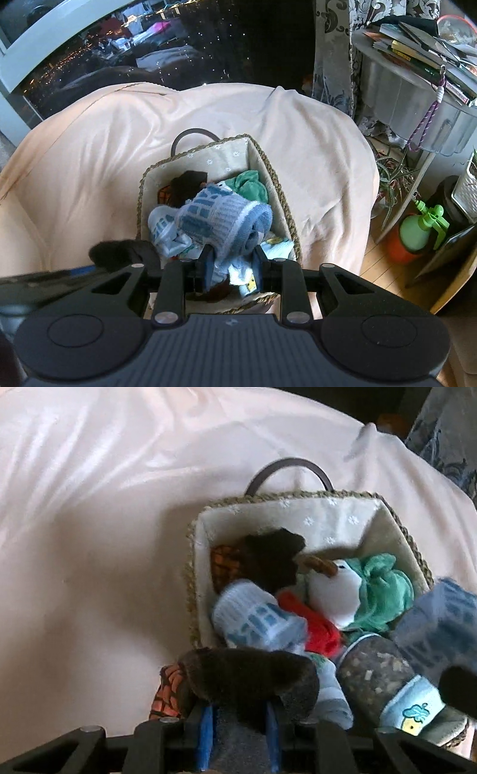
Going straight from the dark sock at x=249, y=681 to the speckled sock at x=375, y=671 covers 13.8cm.
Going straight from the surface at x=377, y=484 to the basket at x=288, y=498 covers 24.1cm.
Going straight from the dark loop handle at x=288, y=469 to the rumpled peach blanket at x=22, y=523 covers 35.6cm.
